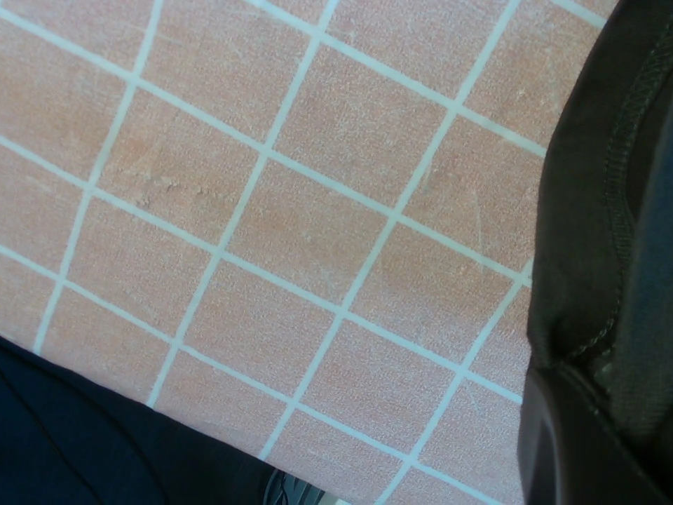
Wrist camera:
Find the distance between the point at x=493, y=89 and the point at x=531, y=117. Answer in centimeters. Return JSON.
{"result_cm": 1.5}
I'm wondering how far the point at x=552, y=469 is from the point at x=341, y=315. Answer in centimeters. Return JSON.
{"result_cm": 13.1}
Is the point at x=426, y=238 more remote from the camera than the point at x=552, y=469? Return JSON.
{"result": true}
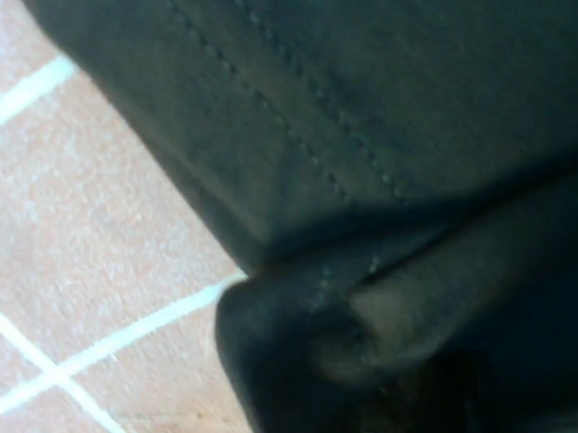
Find the distance between the point at x=498, y=418 and the point at x=409, y=317. Answer in centimeters. Return JSON.
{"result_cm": 2.3}
I'm wondering how far the point at x=500, y=356 is from the point at x=547, y=156. Answer in centimeters. Return JSON.
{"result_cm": 3.1}
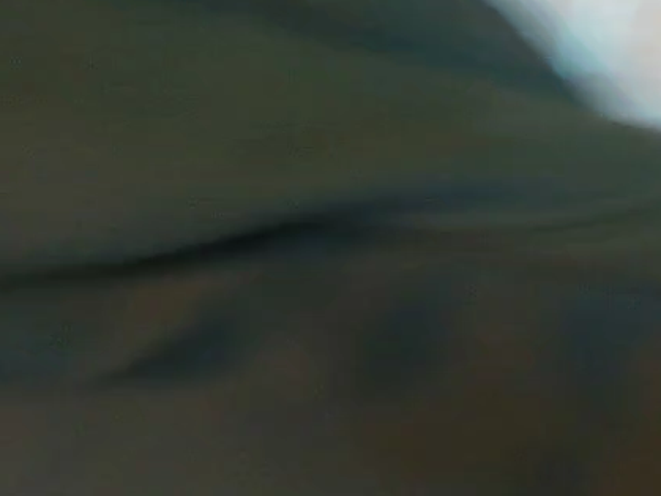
Find the distance between the point at x=60, y=277 and the point at x=330, y=280. Answer in centimeters. Return JSON.
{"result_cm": 5.2}
I'm wondering how far the point at x=40, y=318 is from the point at x=455, y=16. Answer in centimeters. Return JSON.
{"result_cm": 9.7}
